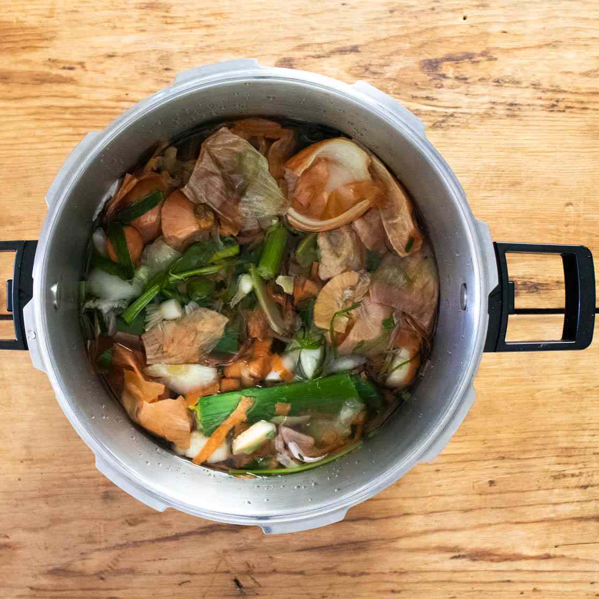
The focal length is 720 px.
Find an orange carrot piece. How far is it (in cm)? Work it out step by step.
Pixel: (223, 429)
Edge pixels: (196, 463), (251, 398)
Size in the image = √((251 - 196)² + (463 - 398)²) = 85 px
True size ≈ 5.3 cm
Depth = focal length · true size / size in the image = 720 · 5.3 / 85 = 44.9 cm
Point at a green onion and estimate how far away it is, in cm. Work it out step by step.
Pixel: (279, 394)
Edge pixels: (198, 413), (354, 387)
Size in the image = √((354 - 198)² + (413 - 387)²) = 158 px
True size ≈ 9.9 cm
Depth = focal length · true size / size in the image = 720 · 9.9 / 158 = 45.1 cm
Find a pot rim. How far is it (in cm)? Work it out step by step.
Pixel: (474, 281)
Edge pixels: (164, 89), (375, 492)
Size in the image = √((375 - 164)² + (492 - 89)²) = 455 px
True size ≈ 24.6 cm
Depth = focal length · true size / size in the image = 720 · 24.6 / 455 = 38.9 cm
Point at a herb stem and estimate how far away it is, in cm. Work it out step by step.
Pixel: (298, 468)
Edge pixels: (228, 473), (361, 444)
Size in the image = √((361 - 228)² + (473 - 444)²) = 136 px
True size ≈ 8.5 cm
Depth = focal length · true size / size in the image = 720 · 8.5 / 136 = 45.0 cm
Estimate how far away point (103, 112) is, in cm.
47.7
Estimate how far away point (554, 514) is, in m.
0.498
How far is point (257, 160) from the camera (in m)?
0.442
